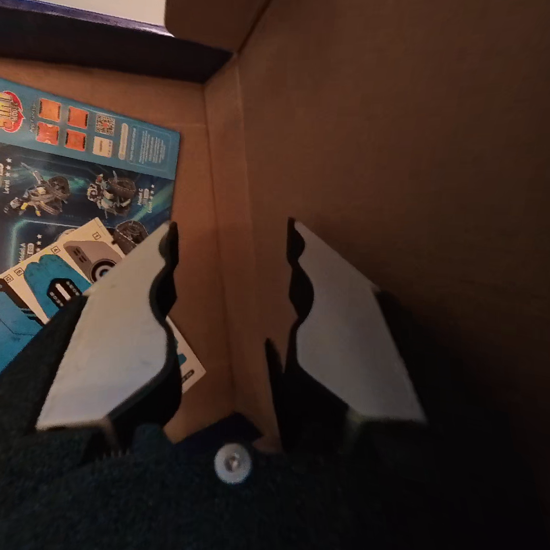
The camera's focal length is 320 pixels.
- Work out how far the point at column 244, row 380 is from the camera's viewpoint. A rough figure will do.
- About 28 centimetres from the camera.
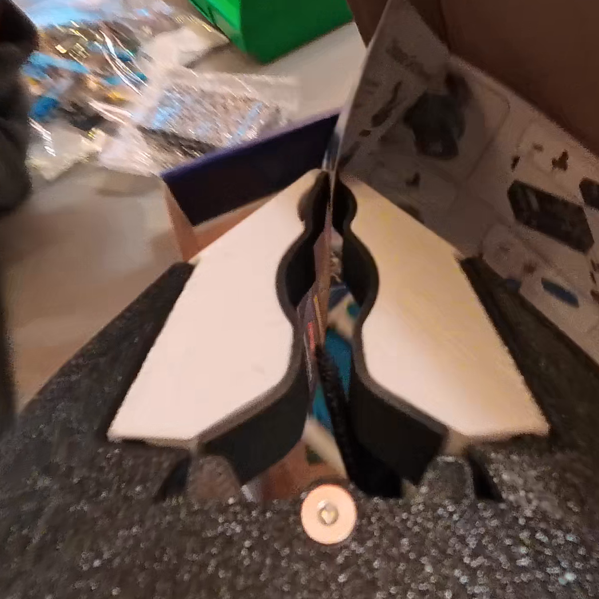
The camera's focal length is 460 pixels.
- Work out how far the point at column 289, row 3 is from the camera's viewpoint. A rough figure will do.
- About 37 centimetres from the camera.
